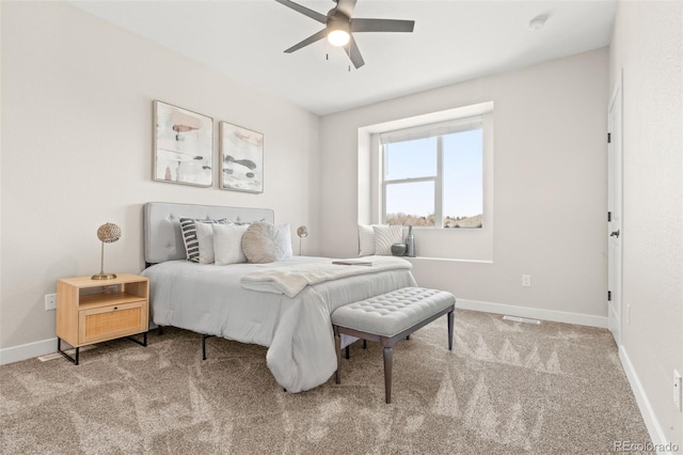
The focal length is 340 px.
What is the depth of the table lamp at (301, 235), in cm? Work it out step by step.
Opposite edges: (298, 226), (301, 255)
True size ≈ 34.7 cm
Size in pixels = sqrt((301 - 298)^2 + (255 - 226)^2) = 29 px
Depth = focal length * true size / size in pixels = 340 * 34.7 / 29 = 406.8 cm
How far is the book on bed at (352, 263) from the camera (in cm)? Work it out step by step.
Opposite edges: (331, 262), (372, 263)
True size ≈ 35.1 cm
Size in pixels = sqrt((372 - 331)^2 + (263 - 262)^2) = 41 px
Depth = focal length * true size / size in pixels = 340 * 35.1 / 41 = 291.1 cm
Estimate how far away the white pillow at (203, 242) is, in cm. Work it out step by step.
Opposite edges: (203, 222), (207, 264)
True size ≈ 37.4 cm
Size in pixels = sqrt((207 - 203)^2 + (264 - 222)^2) = 42 px
Depth = focal length * true size / size in pixels = 340 * 37.4 / 42 = 302.8 cm
